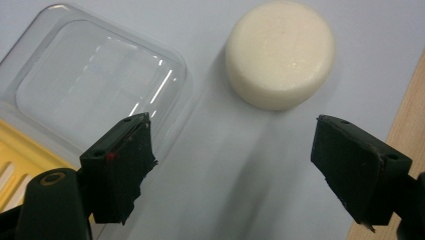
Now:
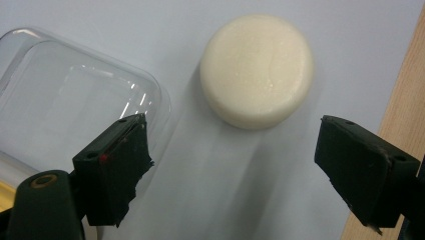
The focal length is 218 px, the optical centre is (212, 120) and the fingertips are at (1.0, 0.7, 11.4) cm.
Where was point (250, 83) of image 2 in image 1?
[275, 61]
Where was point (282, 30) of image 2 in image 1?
[307, 15]
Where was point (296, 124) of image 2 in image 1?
[313, 110]
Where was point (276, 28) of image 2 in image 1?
[301, 13]
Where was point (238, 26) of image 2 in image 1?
[265, 9]
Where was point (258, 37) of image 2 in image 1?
[284, 20]
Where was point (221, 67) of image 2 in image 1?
[247, 44]
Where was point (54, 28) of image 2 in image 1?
[89, 5]
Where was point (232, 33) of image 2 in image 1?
[259, 15]
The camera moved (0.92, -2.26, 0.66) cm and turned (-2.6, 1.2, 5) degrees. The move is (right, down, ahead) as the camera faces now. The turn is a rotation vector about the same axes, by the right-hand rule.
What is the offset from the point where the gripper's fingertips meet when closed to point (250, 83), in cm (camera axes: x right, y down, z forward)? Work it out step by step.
In image 1: (275, 61)
Lens distortion: small
With the camera's turn undone = (275, 61) rotated by (2.6, -1.2, -5) degrees = (265, 45)
Parallax in y = 45 − 83 = -38 px
Pixels from centre = 45 − 120 = -75 px
Depth = (focal length × move down − pixels from centre × move ahead) / parallax = (218 × (-2.26) − (-75) × 0.66) / (-38) = (-492.68 − (-49.5)) / (-38) = -443.18 / (-38) = 11.7 cm
Right of the camera = (x − centre x) × depth / focal length = (250 − 212) × 11.7 / 218 = 2.0 cm
Down from the camera = (y − centre y) × depth / focal length = (83 − 120) × 11.7 / 218 = -2.0 cm
From the fingertips = (right, down, depth) − fingertips = (2.0, -2.0, 11.7) − (1.0, 0.7, 11.4) = (1.0, -2.7, 0.3) cm
Would the fingertips close on that exact spot? no
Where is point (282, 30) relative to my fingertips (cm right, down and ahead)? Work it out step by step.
In image 1: (307, 15)
Lens distortion: small
With the camera's turn undone = (307, 15) rotated by (2.6, -1.2, -5) degrees = (294, -4)
Parallax in y = -4 − 30 = -34 px
Pixels from centre = -4 − 120 = -124 px
Depth = (focal length × move down − pixels from centre × move ahead) / parallax = (218 × (-2.26) − (-124) × 0.66) / (-34) = (-492.68 − (-81.84)) / (-34) = -410.84 / (-34) = 12.1 cm
Right of the camera = (x − centre x) × depth / focal length = (282 − 212) × 12.1 / 218 = 3.9 cm
Down from the camera = (y − centre y) × depth / focal length = (30 − 120) × 12.1 / 218 = -5.0 cm
From the fingertips = (right, down, depth) − fingertips = (3.9, -5.0, 12.1) − (1.0, 0.7, 11.4) = (2.9, -5.7, 0.7) cm
Would the fingertips close on that exact spot? no
